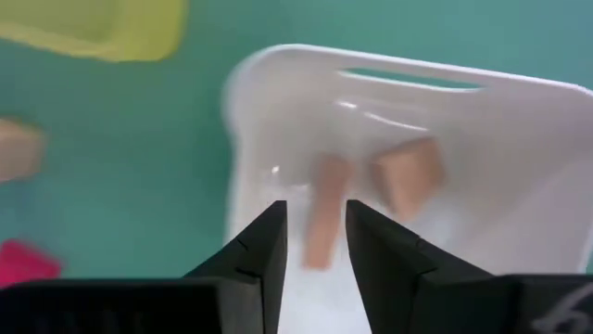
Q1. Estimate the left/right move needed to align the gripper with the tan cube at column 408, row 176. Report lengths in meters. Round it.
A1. 0.05 meters right.

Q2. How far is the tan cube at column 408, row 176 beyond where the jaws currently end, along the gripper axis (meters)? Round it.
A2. 0.05 meters.

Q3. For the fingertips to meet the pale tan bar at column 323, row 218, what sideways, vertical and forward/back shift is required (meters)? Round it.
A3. 0.01 meters right, 0.03 meters down, 0.05 meters forward.

